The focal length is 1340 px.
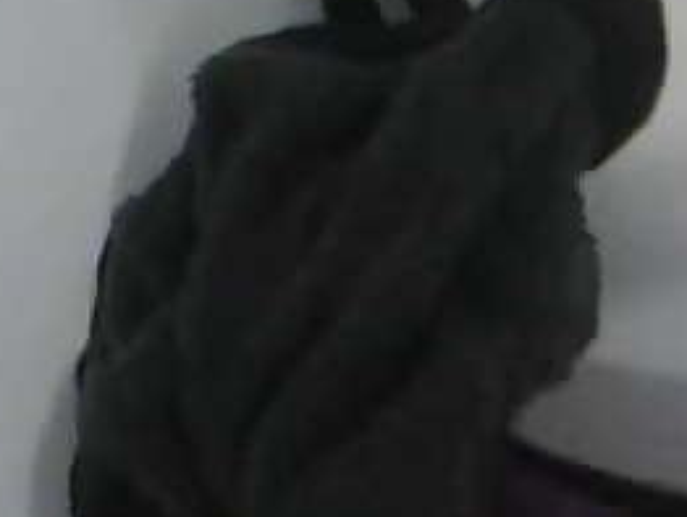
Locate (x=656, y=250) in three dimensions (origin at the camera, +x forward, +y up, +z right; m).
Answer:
(0.163, 0.001, 0.038)

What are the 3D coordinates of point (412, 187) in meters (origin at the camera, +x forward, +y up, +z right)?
(0.118, 0.006, 0.006)

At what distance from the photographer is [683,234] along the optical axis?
0.162 metres

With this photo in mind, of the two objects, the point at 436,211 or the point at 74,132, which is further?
the point at 74,132

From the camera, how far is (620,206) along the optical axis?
164 millimetres

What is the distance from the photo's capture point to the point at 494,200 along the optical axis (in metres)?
0.118

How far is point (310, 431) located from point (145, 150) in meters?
0.074

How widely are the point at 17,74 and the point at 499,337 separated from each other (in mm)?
91

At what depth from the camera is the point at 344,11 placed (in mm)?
167

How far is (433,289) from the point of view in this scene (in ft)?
0.381

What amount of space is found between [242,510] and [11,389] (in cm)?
7.7

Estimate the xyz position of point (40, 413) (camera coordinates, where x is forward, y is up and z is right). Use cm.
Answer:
(18.0, -2.1, -4.1)

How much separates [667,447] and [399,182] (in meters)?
0.063

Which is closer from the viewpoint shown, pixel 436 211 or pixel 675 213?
pixel 436 211

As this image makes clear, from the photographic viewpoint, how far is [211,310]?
0.122 m

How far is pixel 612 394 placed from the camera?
0.164 meters

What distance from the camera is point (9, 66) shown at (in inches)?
7.09

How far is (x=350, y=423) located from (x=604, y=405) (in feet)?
0.197

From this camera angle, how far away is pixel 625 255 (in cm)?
16.3

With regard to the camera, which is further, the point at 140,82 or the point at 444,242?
the point at 140,82
